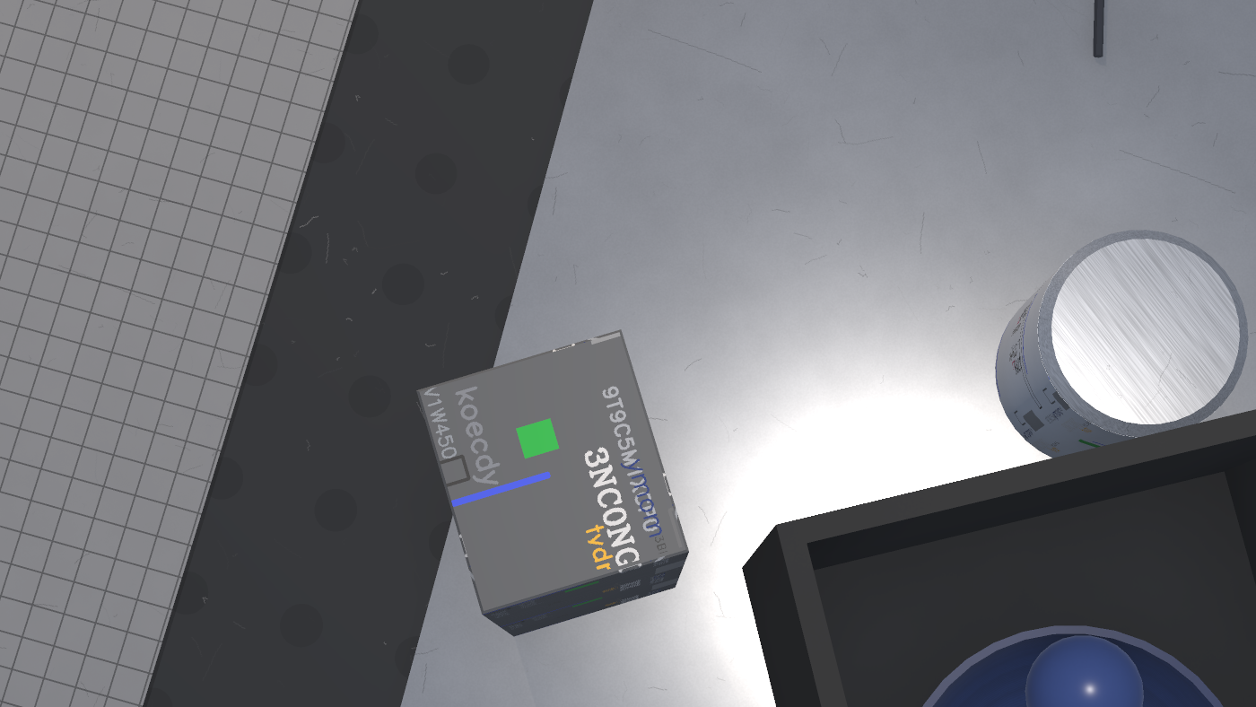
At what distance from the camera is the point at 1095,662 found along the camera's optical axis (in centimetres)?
88.8

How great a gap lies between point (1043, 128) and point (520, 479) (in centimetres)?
33.5

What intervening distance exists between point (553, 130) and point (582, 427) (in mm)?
261

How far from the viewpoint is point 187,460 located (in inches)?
66.46

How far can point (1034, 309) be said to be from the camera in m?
0.881

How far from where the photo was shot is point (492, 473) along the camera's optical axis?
0.747m

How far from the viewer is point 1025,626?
3.120 feet

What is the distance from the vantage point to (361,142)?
983 mm

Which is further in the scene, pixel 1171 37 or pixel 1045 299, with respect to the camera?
pixel 1171 37

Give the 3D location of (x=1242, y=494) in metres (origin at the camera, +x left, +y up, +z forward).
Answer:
(-0.236, -0.054, 0.941)

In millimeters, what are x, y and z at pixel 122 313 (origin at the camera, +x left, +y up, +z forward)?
(351, 28, 1703)

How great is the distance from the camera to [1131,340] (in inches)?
33.83

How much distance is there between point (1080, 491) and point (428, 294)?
0.923ft

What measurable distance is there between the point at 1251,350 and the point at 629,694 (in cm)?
28.0

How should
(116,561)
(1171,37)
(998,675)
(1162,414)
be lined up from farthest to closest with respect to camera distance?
(116,561), (1171,37), (998,675), (1162,414)

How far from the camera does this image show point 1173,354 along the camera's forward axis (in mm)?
858

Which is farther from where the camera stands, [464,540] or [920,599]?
[920,599]
